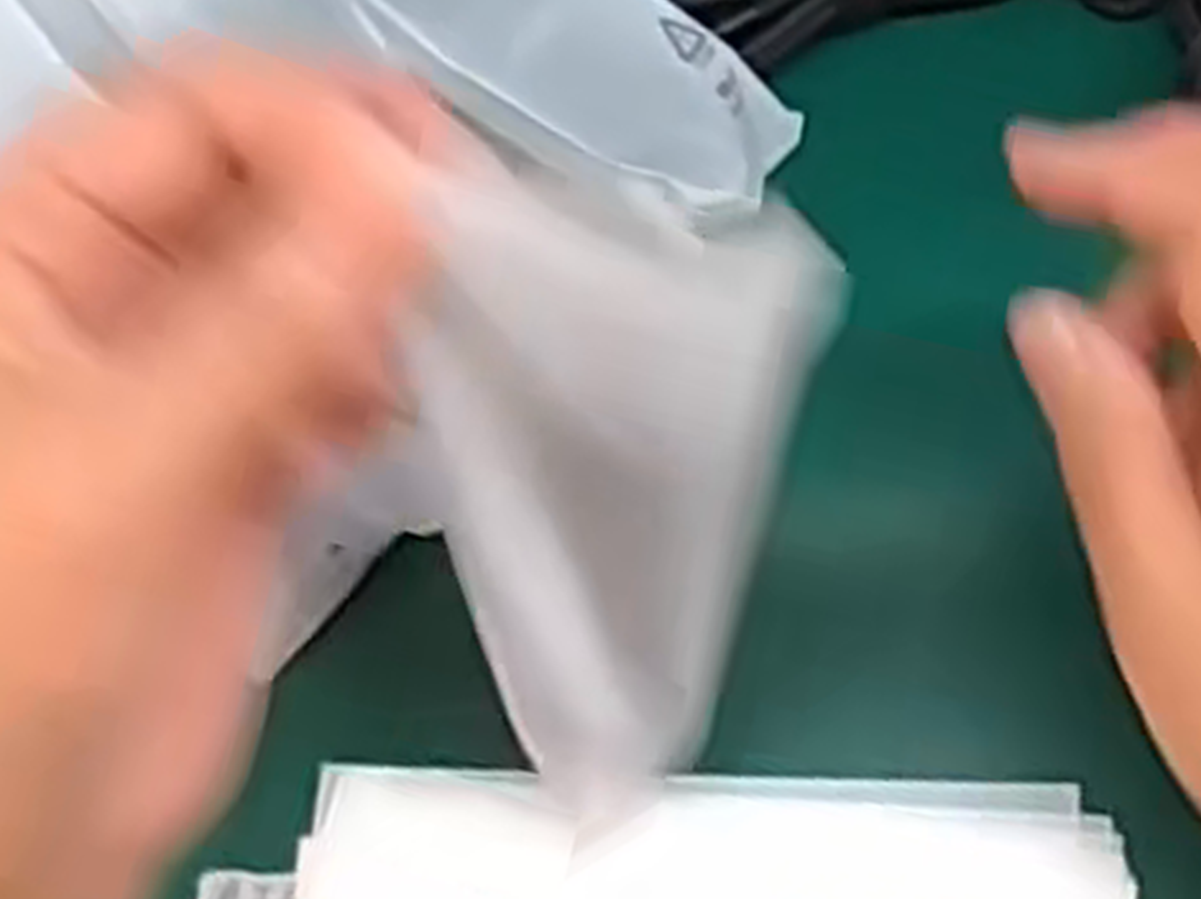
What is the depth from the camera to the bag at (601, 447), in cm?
29.6
